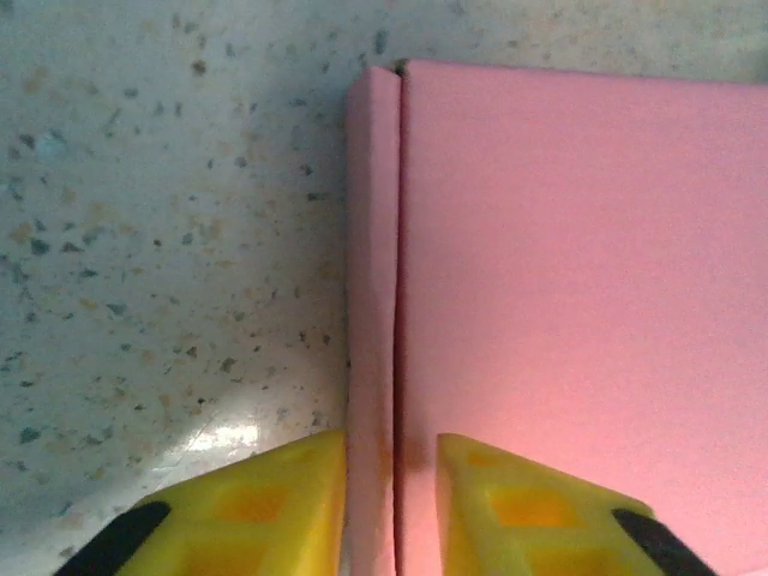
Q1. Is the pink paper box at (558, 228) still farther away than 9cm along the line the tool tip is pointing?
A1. No

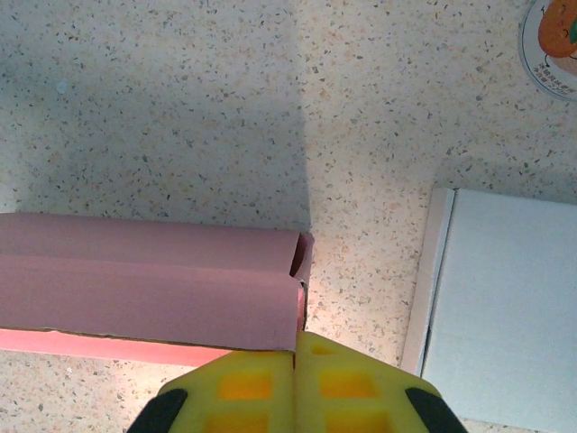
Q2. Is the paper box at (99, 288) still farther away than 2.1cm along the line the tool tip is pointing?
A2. No

